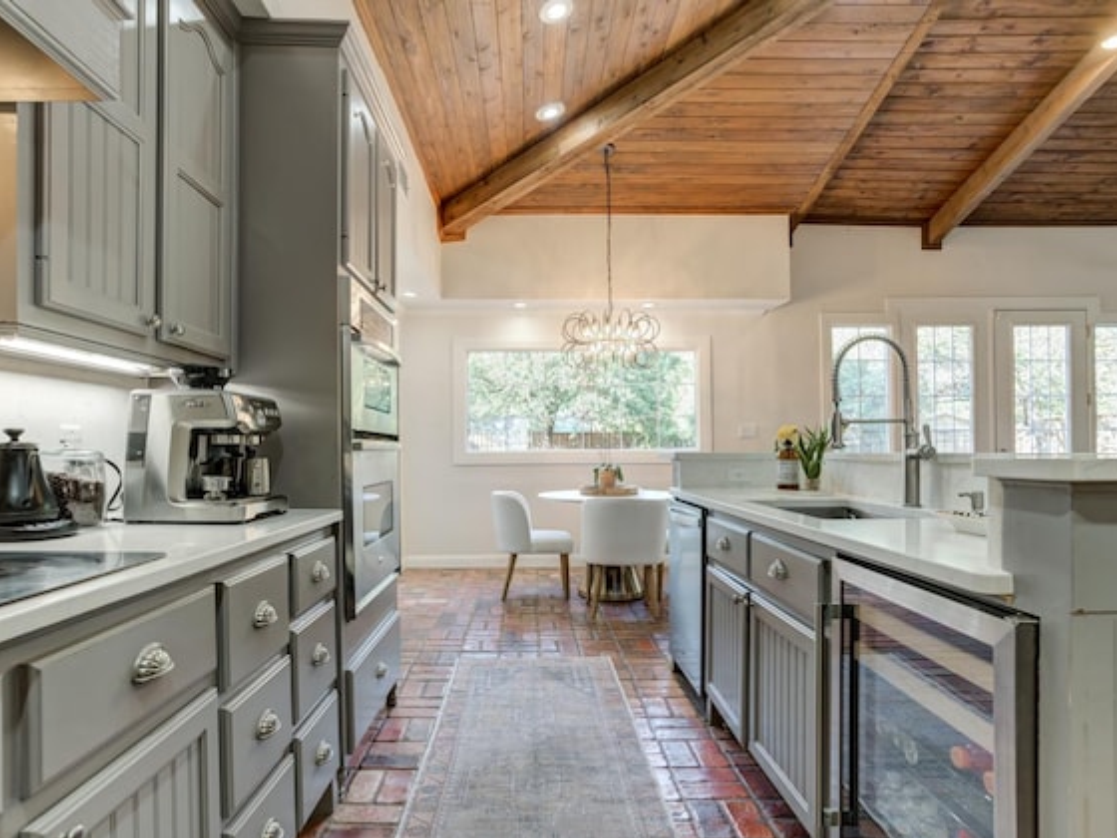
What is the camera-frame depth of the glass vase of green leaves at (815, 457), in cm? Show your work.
Opposite edges: (826, 426), (807, 489)
True size parallel to the image plane ≈ 28.1 cm
Size in the image = √((826 − 807)² + (489 − 426)²) = 66 px
Focal length ≈ 660 px
Depth = focal length × true size ÷ size in the image = 660 × 28.1 ÷ 66 = 281.0 cm
